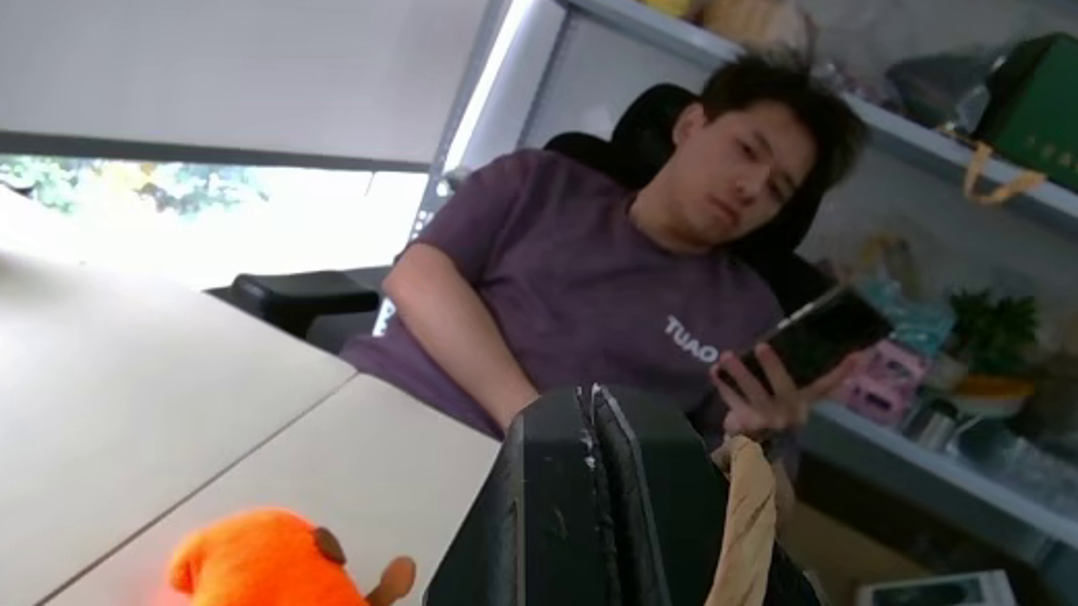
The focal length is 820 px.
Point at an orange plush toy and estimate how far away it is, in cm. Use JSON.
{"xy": [263, 573], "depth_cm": 33.4}
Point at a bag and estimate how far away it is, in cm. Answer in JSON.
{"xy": [741, 11], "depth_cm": 138.1}
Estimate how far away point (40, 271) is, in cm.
57.8
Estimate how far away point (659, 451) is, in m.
0.074
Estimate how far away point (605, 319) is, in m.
1.016
